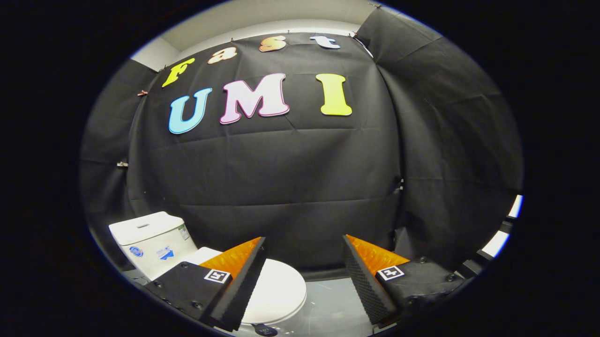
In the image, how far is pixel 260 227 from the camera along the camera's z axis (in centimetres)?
67.8

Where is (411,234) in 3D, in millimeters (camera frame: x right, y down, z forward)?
(570, 363, 609)

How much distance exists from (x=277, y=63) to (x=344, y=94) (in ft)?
1.52

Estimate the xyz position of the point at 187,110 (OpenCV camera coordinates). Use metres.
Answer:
(-0.703, -0.447, 0.644)

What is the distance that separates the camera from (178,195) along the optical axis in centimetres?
64.1

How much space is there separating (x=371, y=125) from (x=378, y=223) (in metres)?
0.60

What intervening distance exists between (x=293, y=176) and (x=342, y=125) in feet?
1.22

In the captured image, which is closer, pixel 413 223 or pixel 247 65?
pixel 413 223

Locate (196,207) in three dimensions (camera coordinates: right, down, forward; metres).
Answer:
(-0.566, 0.199, 0.651)

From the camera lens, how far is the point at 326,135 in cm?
69.6

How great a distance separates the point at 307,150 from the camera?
69.2 cm

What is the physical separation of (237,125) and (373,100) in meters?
0.74

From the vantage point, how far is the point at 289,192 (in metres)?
0.69

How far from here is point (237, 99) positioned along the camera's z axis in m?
0.67

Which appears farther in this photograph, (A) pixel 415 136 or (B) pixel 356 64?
(B) pixel 356 64

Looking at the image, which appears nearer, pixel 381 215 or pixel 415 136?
pixel 415 136

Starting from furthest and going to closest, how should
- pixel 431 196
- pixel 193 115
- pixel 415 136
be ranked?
pixel 193 115, pixel 415 136, pixel 431 196

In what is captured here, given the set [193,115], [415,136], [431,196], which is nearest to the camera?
[431,196]

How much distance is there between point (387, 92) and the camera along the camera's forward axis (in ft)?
2.24

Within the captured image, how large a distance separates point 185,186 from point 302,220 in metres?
0.66

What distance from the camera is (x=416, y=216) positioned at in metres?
0.59

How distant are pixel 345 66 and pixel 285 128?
0.62 meters

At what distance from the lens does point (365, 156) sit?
702 mm
